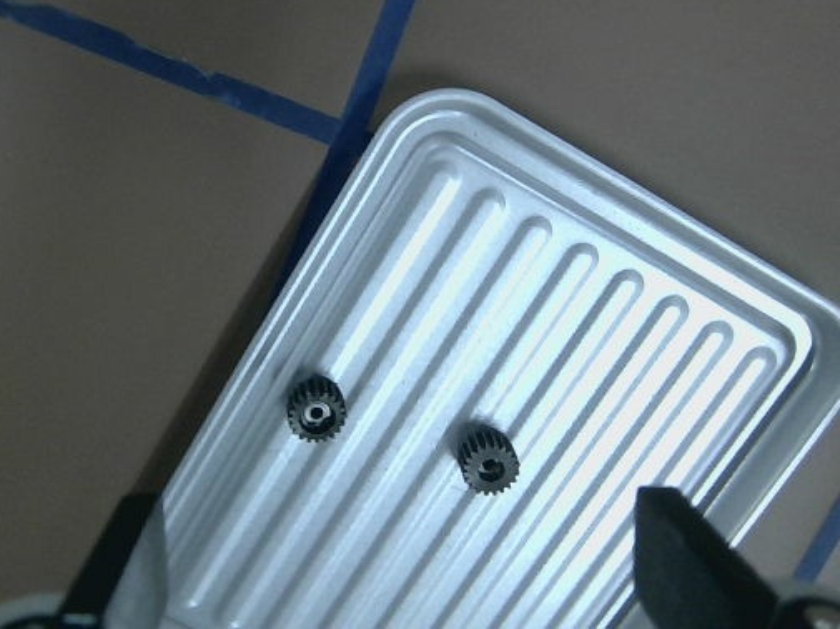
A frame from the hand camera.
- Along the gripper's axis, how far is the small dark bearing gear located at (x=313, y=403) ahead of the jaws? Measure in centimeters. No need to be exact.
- 11 centimeters
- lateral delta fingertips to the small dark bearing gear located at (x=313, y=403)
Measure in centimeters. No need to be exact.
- left 2 centimeters
